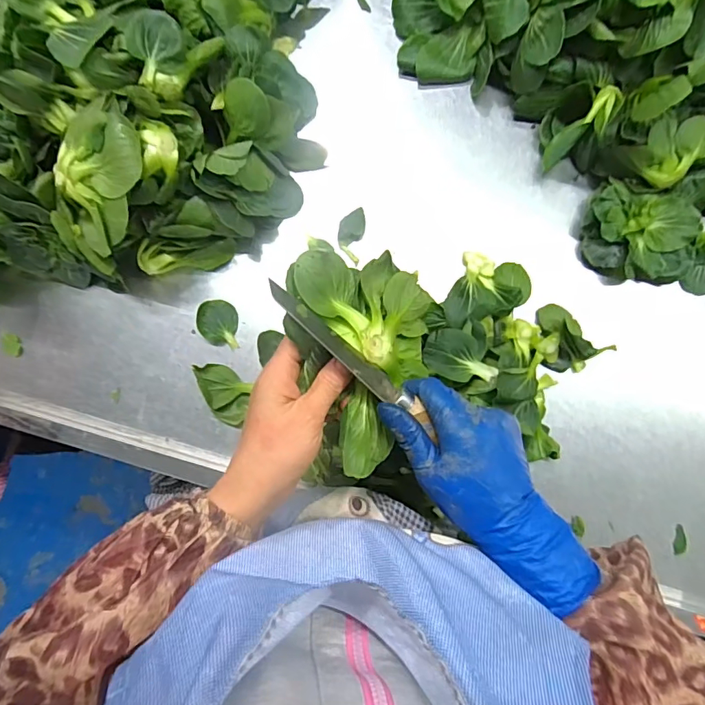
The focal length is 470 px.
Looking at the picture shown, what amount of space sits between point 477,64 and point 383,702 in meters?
0.515

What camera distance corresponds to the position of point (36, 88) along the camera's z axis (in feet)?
1.376

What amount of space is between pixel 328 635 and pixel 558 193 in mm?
431

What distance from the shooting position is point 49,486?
1.354 metres

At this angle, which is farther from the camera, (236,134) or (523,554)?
(236,134)

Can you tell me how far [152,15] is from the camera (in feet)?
1.246

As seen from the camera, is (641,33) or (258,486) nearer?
(258,486)

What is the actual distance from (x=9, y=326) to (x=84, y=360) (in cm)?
8.7

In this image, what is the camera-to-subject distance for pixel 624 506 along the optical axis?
433mm

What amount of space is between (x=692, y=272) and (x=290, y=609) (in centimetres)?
44.8

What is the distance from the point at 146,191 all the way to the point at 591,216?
399 mm

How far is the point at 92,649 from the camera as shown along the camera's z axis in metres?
0.239

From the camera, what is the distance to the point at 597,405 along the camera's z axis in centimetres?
44.3

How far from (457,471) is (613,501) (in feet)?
0.757

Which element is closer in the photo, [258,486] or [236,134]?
[258,486]

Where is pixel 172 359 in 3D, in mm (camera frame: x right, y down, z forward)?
(-181, 7, 479)

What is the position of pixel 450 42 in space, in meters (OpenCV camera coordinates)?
(0.098, -0.311, 0.476)

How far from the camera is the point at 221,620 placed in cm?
21.9

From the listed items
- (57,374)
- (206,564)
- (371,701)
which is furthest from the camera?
(57,374)

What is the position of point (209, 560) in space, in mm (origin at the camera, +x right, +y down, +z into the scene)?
(-81, 118, 270)

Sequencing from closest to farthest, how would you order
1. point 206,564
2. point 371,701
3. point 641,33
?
point 371,701
point 206,564
point 641,33

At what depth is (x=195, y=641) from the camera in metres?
0.215

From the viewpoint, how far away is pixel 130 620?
0.246m
